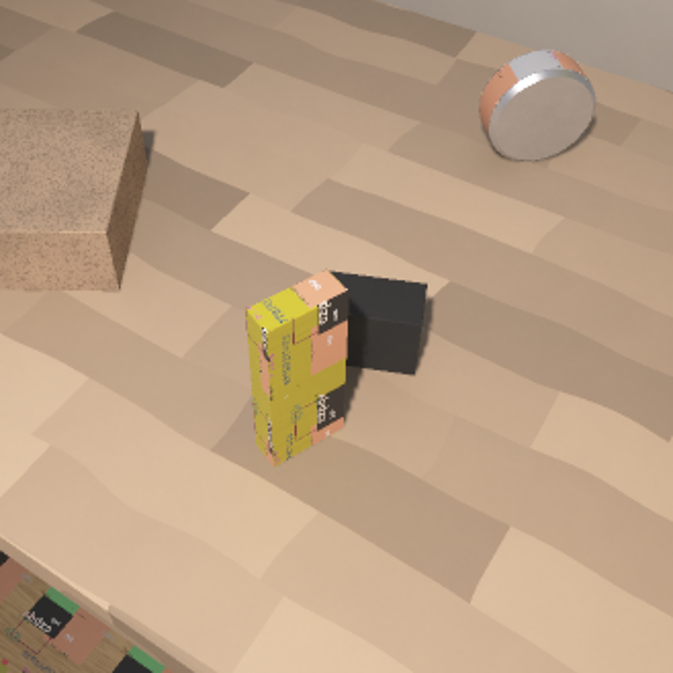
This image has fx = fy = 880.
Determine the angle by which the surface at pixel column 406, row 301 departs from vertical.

Approx. 90°

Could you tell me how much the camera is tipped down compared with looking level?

Approx. 49°

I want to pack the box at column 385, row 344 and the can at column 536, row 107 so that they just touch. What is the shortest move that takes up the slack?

Approx. 18.9 cm

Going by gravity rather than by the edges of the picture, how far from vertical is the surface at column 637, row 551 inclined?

Approx. 90°

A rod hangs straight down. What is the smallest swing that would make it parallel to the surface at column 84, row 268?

Approx. 0°

